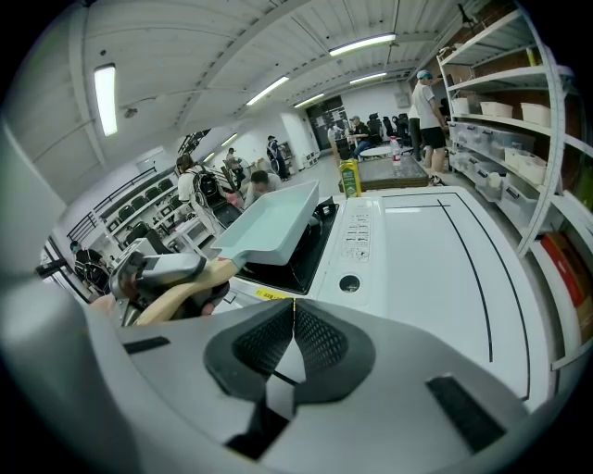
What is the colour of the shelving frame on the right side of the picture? White
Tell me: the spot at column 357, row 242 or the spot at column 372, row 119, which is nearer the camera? The spot at column 357, row 242.
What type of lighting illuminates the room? Overhead tube-style ceiling lights
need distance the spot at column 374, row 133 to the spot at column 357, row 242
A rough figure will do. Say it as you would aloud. Four hundred twenty-seven centimetres.
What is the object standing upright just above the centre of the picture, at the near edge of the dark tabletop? It is a bottle with yellow and green colouring.
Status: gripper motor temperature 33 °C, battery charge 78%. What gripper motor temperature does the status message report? The reported gripper motor temperature is 33 °C.
